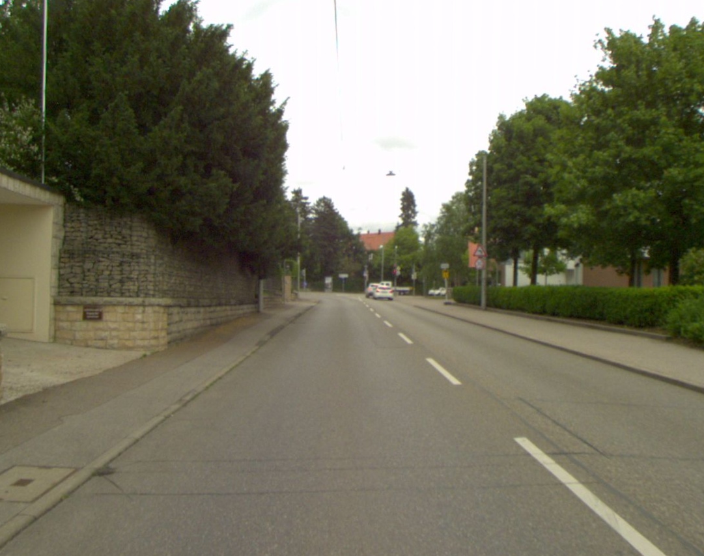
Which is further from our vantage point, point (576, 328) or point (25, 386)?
point (576, 328)

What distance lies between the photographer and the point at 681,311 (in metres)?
15.0

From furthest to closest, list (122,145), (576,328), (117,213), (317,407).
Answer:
1. (576,328)
2. (117,213)
3. (122,145)
4. (317,407)

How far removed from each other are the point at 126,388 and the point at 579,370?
25.7 feet

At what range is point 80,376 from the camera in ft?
32.3

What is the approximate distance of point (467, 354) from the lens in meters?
12.4

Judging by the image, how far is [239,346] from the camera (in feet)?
50.1

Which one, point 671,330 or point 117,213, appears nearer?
point 117,213

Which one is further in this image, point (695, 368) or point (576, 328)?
point (576, 328)

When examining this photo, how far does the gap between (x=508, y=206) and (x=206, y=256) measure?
1961cm

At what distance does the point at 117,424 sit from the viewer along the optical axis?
22.7ft

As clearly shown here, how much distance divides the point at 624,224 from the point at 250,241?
41.0 feet

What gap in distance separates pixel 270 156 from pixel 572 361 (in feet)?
35.2

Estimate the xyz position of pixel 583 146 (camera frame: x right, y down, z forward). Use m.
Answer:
(8.38, -4.78, 21.84)

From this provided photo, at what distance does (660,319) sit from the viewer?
1678 centimetres

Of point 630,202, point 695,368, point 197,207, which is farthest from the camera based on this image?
point 630,202

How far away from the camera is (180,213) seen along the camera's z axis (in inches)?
526

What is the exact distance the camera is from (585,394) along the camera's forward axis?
851 centimetres

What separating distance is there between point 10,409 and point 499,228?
3021 centimetres

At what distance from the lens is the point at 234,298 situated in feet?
74.4

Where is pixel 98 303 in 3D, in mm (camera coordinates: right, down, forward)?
(-5280, 552, 12227)

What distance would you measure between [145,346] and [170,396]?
4.60 m

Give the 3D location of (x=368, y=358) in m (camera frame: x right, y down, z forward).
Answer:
(0.32, 1.65, 12.04)
